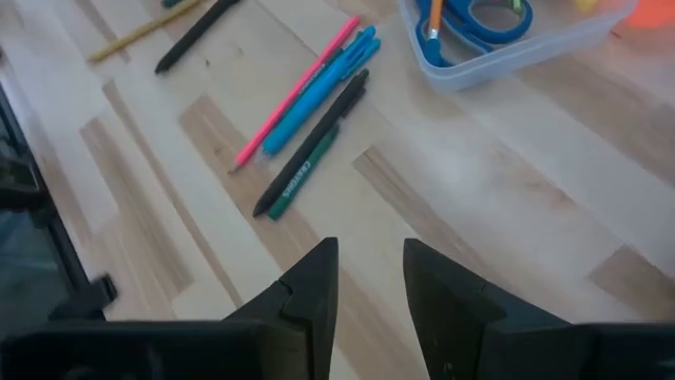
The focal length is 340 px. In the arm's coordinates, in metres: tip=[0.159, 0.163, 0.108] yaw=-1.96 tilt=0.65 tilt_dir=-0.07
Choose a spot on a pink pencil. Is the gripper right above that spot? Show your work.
Pink pencil: pixel (254, 143)
Spot straight below the gripper: (397, 266)
Gap right in the image ≈ -0.112 m
Gap up in the image ≈ 0.098 m
Image right, in the arm's axes = (cos(yaw), sin(yaw)) = (cos(-1.96), sin(-1.96)) = (-0.379, -0.925)
Image up, in the arm's axes = (-sin(yaw), cos(yaw)) = (0.925, -0.379)
Move = gap right × image right + gap up × image up = -0.112 × (-0.379, -0.925) + 0.098 × (0.925, -0.379) = (0.133, 0.066) m
Goal = tip + move = (0.159, 0.163) + (0.133, 0.066) = (0.292, 0.229) m
Distance to move = √(0.133² + 0.066²) = 0.148 m
Lined up (within 0.02 m)? 0.148 ≥ 0.02, so no
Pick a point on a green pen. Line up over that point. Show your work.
Green pen: pixel (285, 200)
Spot straight below the gripper: (397, 266)
Gap right in the image ≈ -0.082 m
Gap up in the image ≈ 0.049 m
Image right, in the arm's axes = (cos(yaw), sin(yaw)) = (cos(-1.96), sin(-1.96)) = (-0.379, -0.925)
Image up, in the arm's axes = (-sin(yaw), cos(yaw)) = (0.925, -0.379)
Move = gap right × image right + gap up × image up = -0.082 × (-0.379, -0.925) + 0.049 × (0.925, -0.379) = (0.076, 0.057) m
Goal = tip + move = (0.159, 0.163) + (0.076, 0.057) = (0.235, 0.220) m
Distance to move = √(0.076² + 0.057²) = 0.095 m
Lined up already (within 0.02 m)? 0.095 ≥ 0.02, so no
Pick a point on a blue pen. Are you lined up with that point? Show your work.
Blue pen: pixel (364, 46)
Spot straight below the gripper: (397, 266)
Gap right in the image ≈ -0.021 m
Gap up in the image ≈ 0.172 m
Image right, in the arm's axes = (cos(yaw), sin(yaw)) = (cos(-1.96), sin(-1.96)) = (-0.379, -0.925)
Image up, in the arm's axes = (-sin(yaw), cos(yaw)) = (0.925, -0.379)
Move = gap right × image right + gap up × image up = -0.021 × (-0.379, -0.925) + 0.172 × (0.925, -0.379) = (0.167, -0.046) m
Goal = tip + move = (0.159, 0.163) + (0.167, -0.046) = (0.326, 0.117) m
Distance to move = √(0.167² + (-0.046)²) = 0.173 m
Lined up (within 0.02 m)? 0.173 ≥ 0.02, so no
